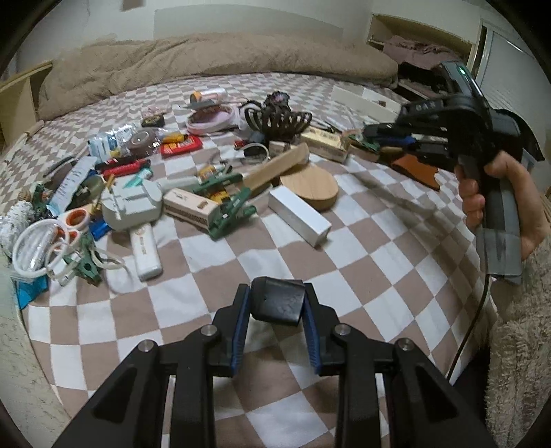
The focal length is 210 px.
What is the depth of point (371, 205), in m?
0.235
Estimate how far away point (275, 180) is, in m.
0.225
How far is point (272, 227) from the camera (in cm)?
19.8
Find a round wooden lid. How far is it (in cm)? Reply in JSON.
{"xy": [313, 184], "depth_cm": 22.1}
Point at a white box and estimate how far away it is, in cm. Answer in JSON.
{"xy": [298, 215], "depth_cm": 18.7}
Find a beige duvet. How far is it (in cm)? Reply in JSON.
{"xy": [206, 65], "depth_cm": 61.1}
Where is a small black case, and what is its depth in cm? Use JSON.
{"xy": [278, 301], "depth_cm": 10.7}
